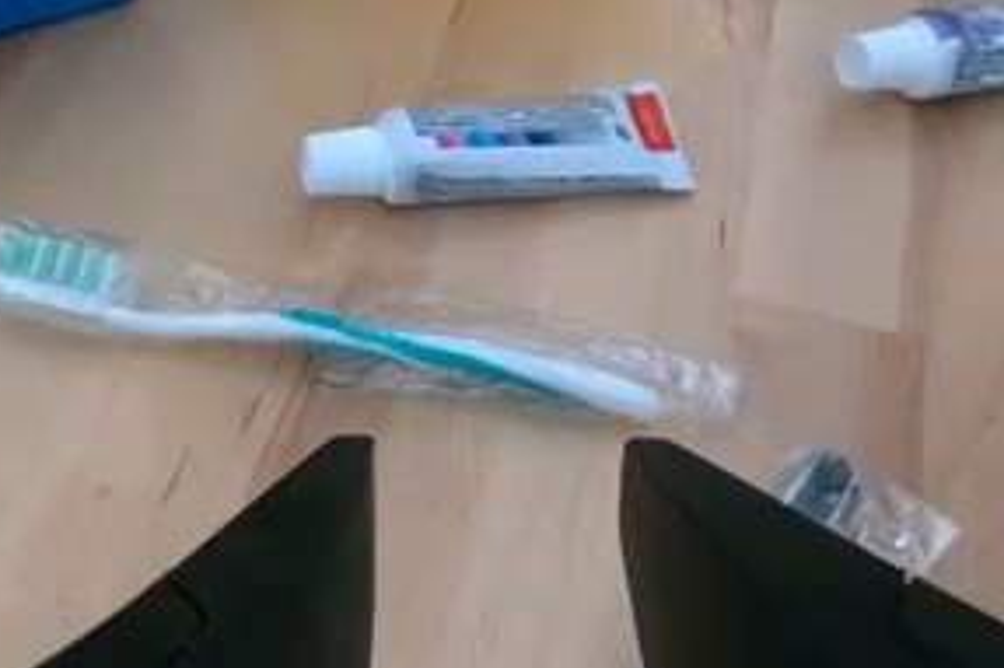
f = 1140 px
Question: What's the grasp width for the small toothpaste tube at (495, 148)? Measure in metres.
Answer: I'd say 0.025 metres.

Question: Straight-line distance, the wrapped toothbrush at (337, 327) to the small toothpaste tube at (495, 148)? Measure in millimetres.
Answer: roughly 61 millimetres

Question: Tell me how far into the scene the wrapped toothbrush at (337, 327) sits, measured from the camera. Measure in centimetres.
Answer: Its depth is about 26.2 centimetres.

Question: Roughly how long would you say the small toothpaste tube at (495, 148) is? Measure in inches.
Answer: I make the small toothpaste tube at (495, 148) about 4.0 inches.

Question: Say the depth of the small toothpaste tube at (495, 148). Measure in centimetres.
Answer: 28.2 centimetres or so.

